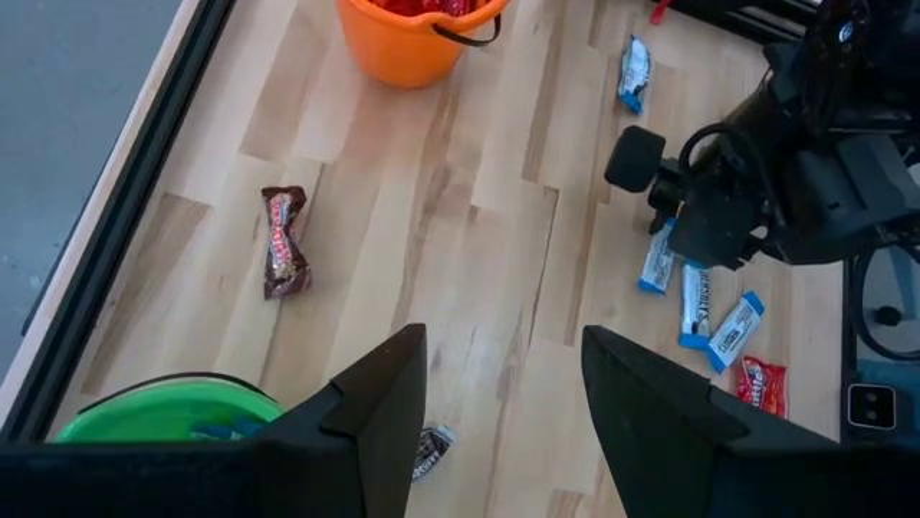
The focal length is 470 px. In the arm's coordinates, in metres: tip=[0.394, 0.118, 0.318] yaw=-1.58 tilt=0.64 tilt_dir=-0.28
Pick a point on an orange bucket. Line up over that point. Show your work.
Orange bucket: pixel (407, 48)
Where the gripper would land: (407, 376)
Error right in the image: about -0.015 m
Error up in the image: about 0.259 m
Image right, in the arm's axes = (cos(yaw), sin(yaw)) = (cos(-1.58), sin(-1.58)) = (-0.009, -1.000)
Image up, in the arm's axes = (-sin(yaw), cos(yaw)) = (1.000, -0.009)
Move = error right * image right + error up * image up = -0.015 * (-0.009, -1.000) + 0.259 * (1.000, -0.009) = (0.259, 0.013) m
New position = tip + move = (0.394, 0.118) + (0.259, 0.013) = (0.653, 0.131) m
Distance to move = sqrt(0.259^2 + 0.013^2) = 0.259 m
Already lined up (within 0.02 m)? 0.259 >= 0.02, so no
